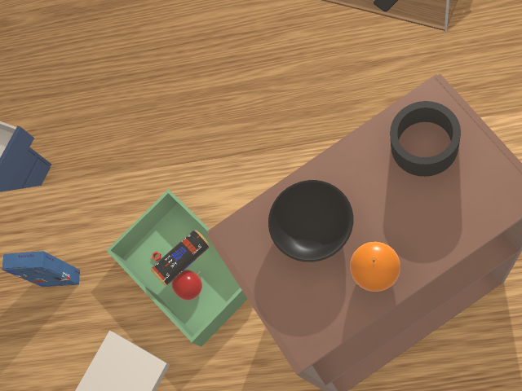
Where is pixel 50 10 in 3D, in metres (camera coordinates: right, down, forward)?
(-0.918, -0.808, 3.047)

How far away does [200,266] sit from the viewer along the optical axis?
5.319 feet

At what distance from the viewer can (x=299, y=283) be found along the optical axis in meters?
0.994

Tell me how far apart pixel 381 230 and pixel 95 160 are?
6.398 ft

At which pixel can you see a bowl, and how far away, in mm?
[311,221], 1016 mm

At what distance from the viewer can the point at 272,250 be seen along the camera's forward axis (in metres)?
1.018

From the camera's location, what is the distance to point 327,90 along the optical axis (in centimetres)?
264.9

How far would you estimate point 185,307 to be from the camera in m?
1.596

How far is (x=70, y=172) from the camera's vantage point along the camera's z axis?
2.758 m

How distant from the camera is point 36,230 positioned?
174.2 cm

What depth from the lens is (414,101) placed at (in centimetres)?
104.9

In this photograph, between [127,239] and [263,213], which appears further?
[127,239]

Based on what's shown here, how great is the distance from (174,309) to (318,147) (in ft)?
1.659

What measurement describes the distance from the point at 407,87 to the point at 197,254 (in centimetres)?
135.1

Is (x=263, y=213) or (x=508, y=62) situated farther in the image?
(x=508, y=62)

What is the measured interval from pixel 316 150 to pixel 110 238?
539 millimetres

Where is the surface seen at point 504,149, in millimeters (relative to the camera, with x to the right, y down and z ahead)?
(347, -66, 997)

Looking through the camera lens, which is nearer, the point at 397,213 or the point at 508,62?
the point at 397,213
